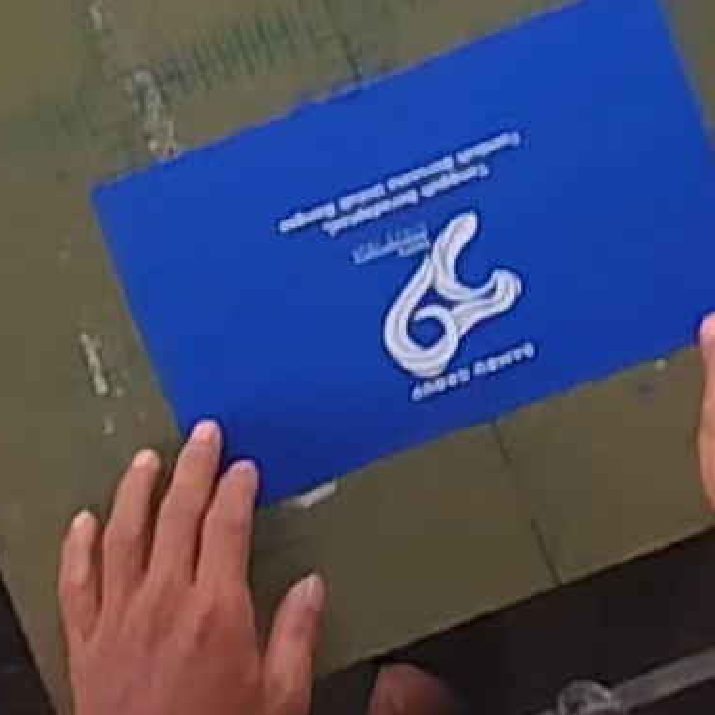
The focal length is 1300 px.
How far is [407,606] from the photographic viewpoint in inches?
21.76

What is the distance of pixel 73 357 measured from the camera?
0.56 metres

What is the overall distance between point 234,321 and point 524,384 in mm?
128

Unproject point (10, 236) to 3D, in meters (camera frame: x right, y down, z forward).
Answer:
(-0.151, -0.053, 0.563)

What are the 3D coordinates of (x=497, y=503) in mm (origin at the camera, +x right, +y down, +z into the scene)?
(60, 63, 559)

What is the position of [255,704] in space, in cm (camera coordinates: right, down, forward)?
(-3.8, 13.2, 48.6)

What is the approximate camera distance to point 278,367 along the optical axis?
569mm

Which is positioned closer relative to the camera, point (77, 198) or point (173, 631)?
point (173, 631)

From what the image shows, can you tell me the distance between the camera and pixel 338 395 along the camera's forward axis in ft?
1.86

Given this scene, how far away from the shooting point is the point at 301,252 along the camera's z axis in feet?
1.88

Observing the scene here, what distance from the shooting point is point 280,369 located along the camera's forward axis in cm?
56.9

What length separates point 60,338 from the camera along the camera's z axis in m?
0.56

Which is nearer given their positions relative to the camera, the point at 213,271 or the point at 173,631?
the point at 173,631

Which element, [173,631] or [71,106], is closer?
[173,631]

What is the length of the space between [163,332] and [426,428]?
0.12 metres

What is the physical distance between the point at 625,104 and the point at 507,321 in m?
0.10

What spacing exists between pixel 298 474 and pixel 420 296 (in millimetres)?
94

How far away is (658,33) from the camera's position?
0.58m

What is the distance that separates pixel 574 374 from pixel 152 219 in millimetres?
195

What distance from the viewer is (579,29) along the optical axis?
580mm

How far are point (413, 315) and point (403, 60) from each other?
111 mm
